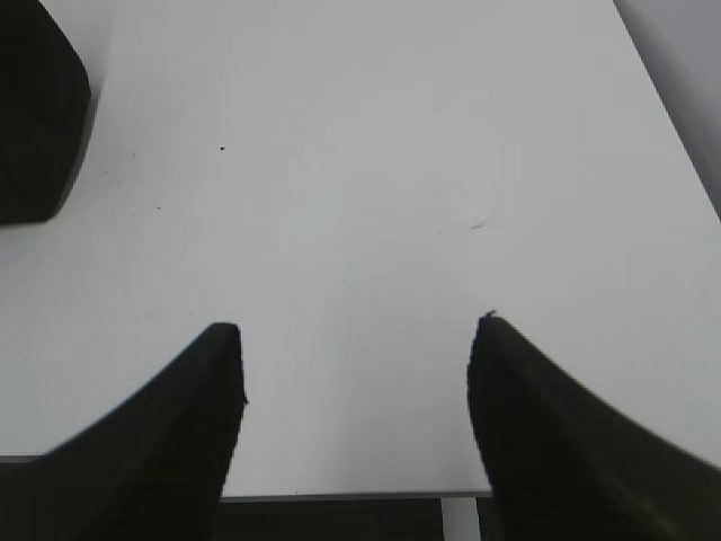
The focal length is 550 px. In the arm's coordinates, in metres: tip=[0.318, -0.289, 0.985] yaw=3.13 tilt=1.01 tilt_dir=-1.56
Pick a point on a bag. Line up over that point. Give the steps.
Bag: pixel (34, 113)
Where the gripper would land: (363, 520)
Offset right in the picture ≈ -0.229 m
Offset up in the picture ≈ 0.259 m
Picture right, in the arm's axes = (cos(yaw), sin(yaw)) = (cos(3.13), sin(3.13)) = (-1.000, 0.012)
Picture up, in the arm's axes = (-sin(yaw), cos(yaw)) = (-0.012, -1.000)
Move = offset right · picture right + offset up · picture up = -0.229 · (-1.000, 0.012) + 0.259 · (-0.012, -1.000) = (0.226, -0.262) m
New position = tip + move = (0.318, -0.289) + (0.226, -0.262) = (0.544, -0.551) m
Length of the move = √(0.226² + (-0.262)²) = 0.346 m
Lined up already (within 0.02 m)? 0.346 ≥ 0.02, so no
